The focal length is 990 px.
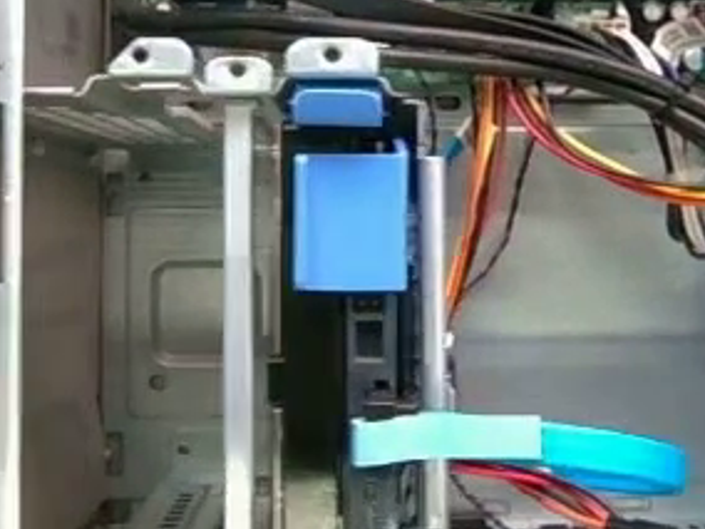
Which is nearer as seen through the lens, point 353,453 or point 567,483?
point 353,453

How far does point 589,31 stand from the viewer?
300mm

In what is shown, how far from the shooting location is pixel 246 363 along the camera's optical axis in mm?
192

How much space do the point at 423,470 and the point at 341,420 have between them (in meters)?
0.021

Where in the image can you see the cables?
(671, 165)

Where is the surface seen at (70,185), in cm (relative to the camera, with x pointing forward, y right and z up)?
(30.0, -8.4, 2.4)

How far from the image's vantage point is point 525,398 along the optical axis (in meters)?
0.346

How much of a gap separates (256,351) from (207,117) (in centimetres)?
7.2

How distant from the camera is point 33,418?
0.850 ft

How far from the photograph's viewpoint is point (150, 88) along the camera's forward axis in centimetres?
19.8

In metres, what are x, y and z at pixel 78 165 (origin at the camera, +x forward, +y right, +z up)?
(0.304, -0.083, 0.031)

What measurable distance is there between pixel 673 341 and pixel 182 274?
0.572ft

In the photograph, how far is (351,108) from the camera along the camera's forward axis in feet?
0.600

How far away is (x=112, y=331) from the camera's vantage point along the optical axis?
1.122ft

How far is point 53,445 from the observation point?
0.274 metres

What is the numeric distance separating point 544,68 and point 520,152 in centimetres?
8.2

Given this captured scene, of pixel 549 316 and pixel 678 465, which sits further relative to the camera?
pixel 549 316
